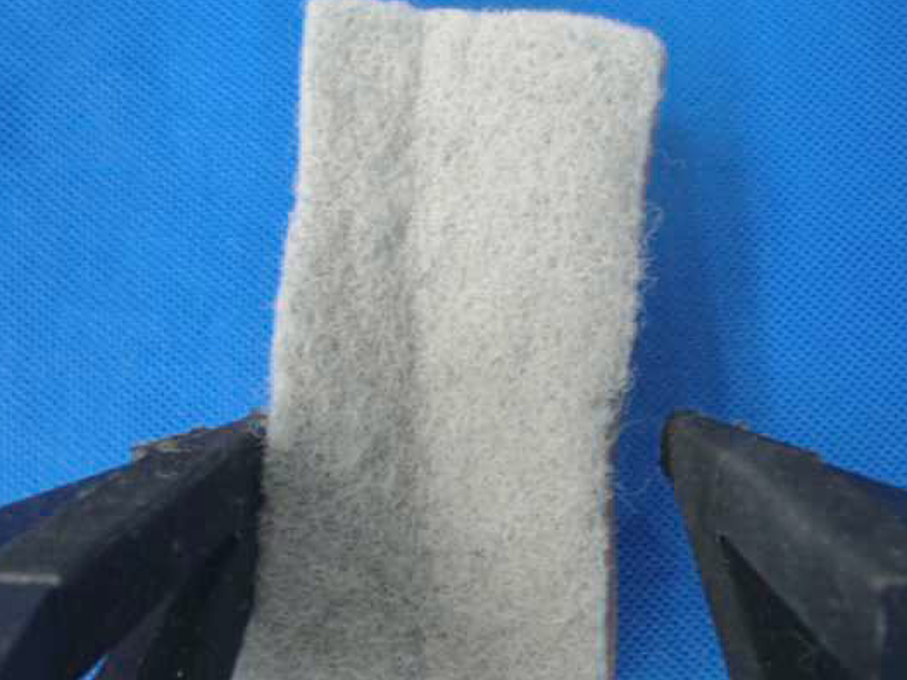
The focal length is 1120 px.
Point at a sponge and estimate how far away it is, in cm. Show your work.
Pixel: (459, 361)
Edges: (273, 345), (627, 384)
Apparent span = √((627 - 273)² + (384 - 345)²) = 356 px
Physical span ≈ 5.2 cm
Distance = focal length × physical span / apparent span = 1120 × 5.2 / 356 = 16.4 cm
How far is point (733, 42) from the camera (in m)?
0.205
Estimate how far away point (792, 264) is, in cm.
19.7
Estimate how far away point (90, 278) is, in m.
0.194
